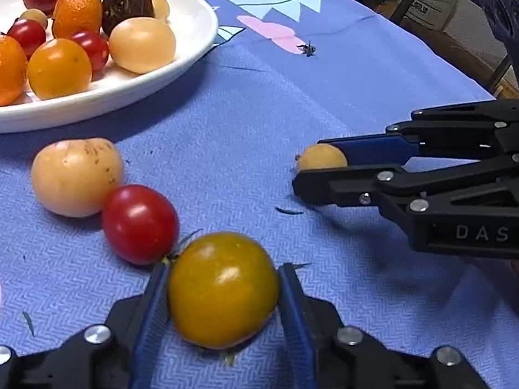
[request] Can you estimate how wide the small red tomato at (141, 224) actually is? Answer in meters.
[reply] 0.029
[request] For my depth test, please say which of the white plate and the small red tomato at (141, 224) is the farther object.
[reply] white plate
